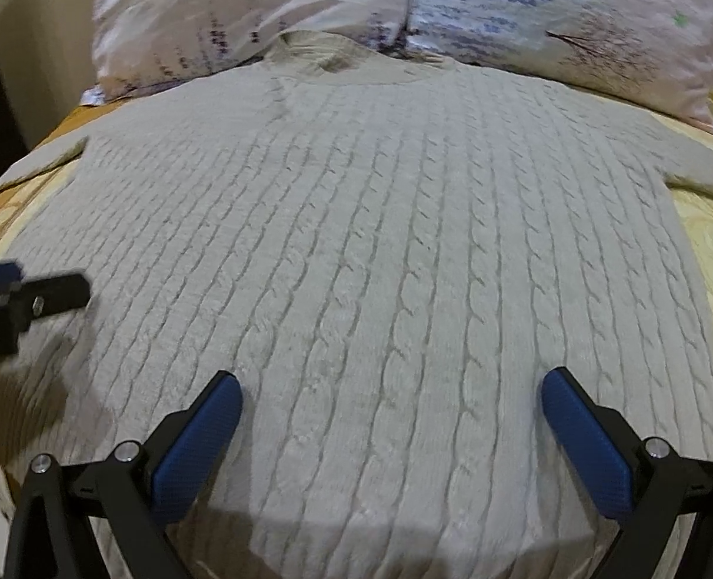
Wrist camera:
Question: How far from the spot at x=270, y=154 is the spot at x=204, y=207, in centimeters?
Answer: 6.1 cm

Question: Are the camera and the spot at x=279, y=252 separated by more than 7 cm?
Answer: Yes

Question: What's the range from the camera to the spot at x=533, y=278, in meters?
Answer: 0.141 m

